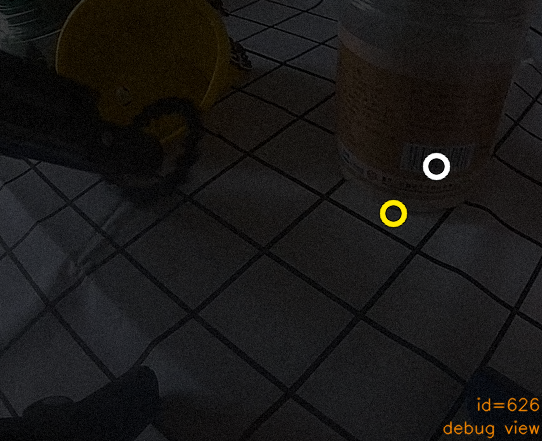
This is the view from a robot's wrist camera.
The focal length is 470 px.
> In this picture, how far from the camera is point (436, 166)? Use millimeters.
178 millimetres, roughly.
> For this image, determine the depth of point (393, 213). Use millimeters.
Somewhere near 199 millimetres.
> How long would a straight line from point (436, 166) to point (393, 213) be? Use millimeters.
Just about 31 millimetres.
